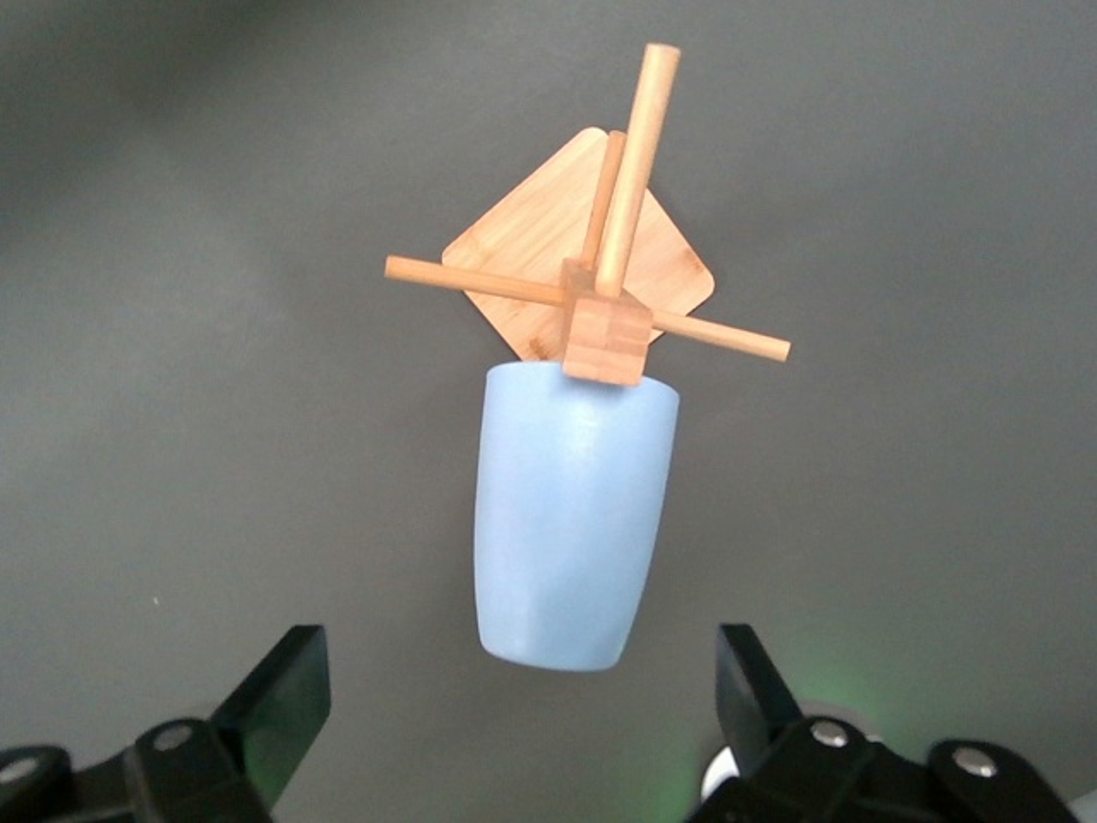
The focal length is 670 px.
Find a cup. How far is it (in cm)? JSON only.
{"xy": [573, 450], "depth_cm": 22.9}
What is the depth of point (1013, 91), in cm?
50.4
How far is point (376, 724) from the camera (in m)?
0.644
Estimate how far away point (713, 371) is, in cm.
55.9
